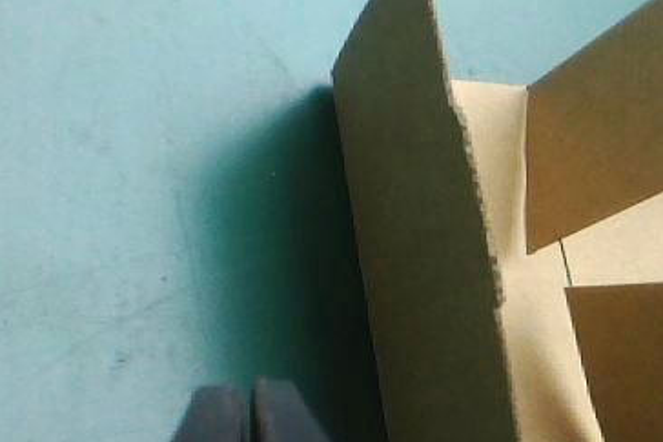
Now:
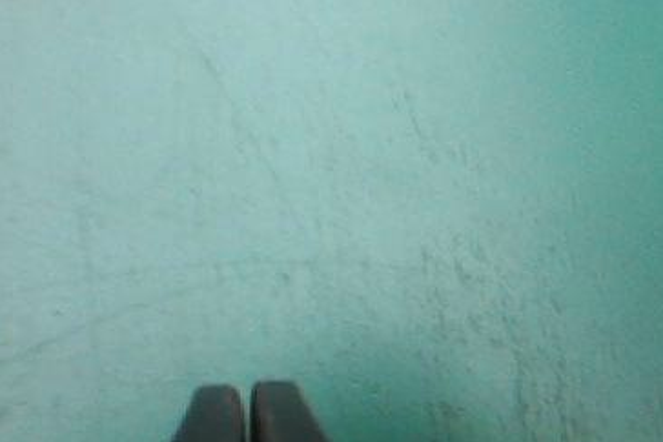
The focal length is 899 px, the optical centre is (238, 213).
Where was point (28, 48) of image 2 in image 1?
[122, 62]
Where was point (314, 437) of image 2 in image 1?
on the gripper
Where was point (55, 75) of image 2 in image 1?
[146, 82]
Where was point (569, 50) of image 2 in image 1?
hidden
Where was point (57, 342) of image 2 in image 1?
[166, 301]
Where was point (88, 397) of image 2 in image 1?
[195, 344]
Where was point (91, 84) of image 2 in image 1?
[177, 87]
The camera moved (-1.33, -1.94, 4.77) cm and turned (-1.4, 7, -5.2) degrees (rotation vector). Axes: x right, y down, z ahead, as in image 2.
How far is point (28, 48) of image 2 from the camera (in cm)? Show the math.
Match in image 1: (122, 62)
Lens distortion: small
Without the rotation = (122, 62) rotated by (1.4, -7, 5.2) degrees = (23, 20)
Disparity in y = 20 - 48 = -28 px
Pixels from centre = 20 - 213 = -193 px
Depth = (focal length * move down - pixels from centre * move ahead) / disparity = (899 * (-1.94) - (-193) * 4.77) / (-28) = (-1744.06 - (-920.61)) / (-28) = -823.45 / (-28) = 29.4 cm
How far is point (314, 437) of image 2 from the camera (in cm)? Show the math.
Match in image 1: it moves with the camera, so can't triangulate
Depth ≈ 9.8 cm
